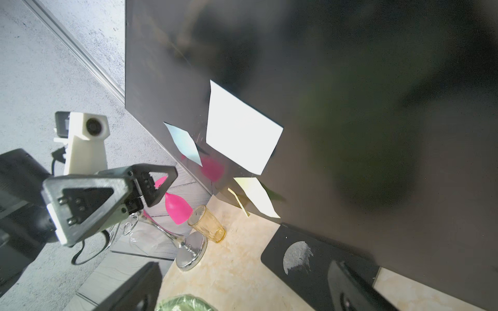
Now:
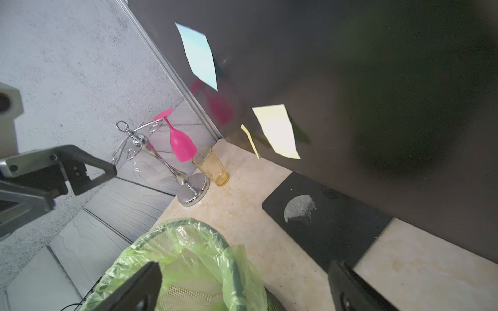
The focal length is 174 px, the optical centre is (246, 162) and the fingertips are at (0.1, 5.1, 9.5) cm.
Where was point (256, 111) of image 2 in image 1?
[237, 180]
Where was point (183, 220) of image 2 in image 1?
[178, 298]
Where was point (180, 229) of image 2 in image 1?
[175, 309]
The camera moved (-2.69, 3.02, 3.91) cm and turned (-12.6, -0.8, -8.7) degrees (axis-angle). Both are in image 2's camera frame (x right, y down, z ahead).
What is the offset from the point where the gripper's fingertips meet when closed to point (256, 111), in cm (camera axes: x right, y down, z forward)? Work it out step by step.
In image 1: (237, 180)
Lens distortion: small, but non-square pixels can throw off triangulation
Estimated depth ≈ 26.5 cm
Right of the camera ≈ 1.5 cm
Down from the camera ≈ -7.3 cm
Offset = (right, down, depth) - fingertips = (1.5, -7.3, 26.5) - (0.1, 5.1, 9.5) = (1.4, -12.4, 17.0) cm
Would closing now pinch that exact spot? no
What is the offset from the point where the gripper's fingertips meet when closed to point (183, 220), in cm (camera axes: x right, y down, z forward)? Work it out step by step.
In image 1: (178, 298)
Lens distortion: small, but non-square pixels can throw off triangulation
Estimated depth ≈ 24.4 cm
Right of the camera ≈ -8.8 cm
Down from the camera ≈ 7.5 cm
Offset = (right, down, depth) - fingertips = (-8.8, 7.5, 24.4) - (0.1, 5.1, 9.5) = (-8.9, 2.4, 14.9) cm
Would closing now pinch that exact spot? no
